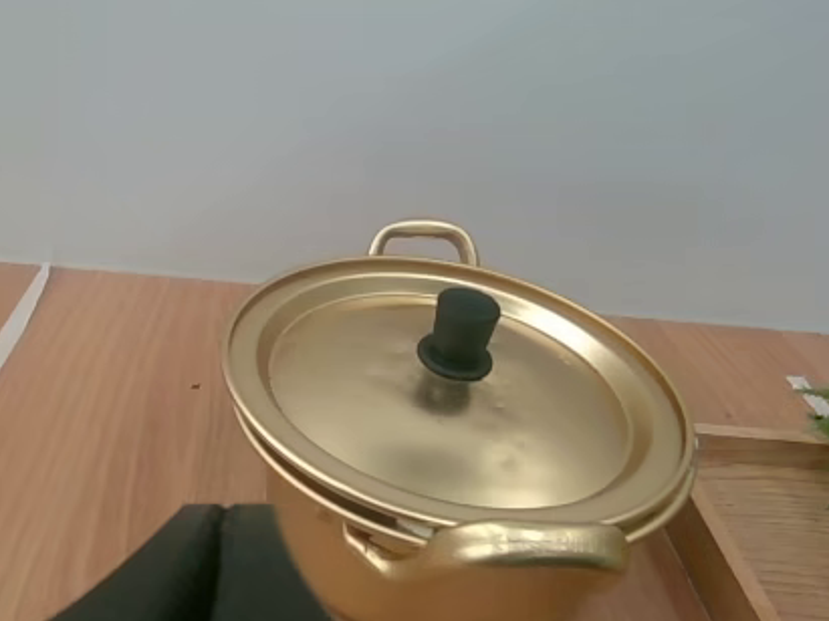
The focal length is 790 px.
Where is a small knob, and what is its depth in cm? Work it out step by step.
Position in the image: (452, 351)
Opposite edges: (451, 377), (466, 289)
Size in the image = √((466 − 451)² + (377 − 289)²) = 89 px
Real size ≈ 3.1 cm
Depth = focal length × real size / size in the image = 790 × 3.1 / 89 = 27.5 cm
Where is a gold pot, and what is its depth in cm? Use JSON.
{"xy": [470, 444], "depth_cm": 25.5}
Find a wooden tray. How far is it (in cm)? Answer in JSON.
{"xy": [825, 619], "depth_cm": 29.0}
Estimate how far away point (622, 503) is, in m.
0.236
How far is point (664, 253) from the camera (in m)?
0.488
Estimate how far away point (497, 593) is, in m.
0.236
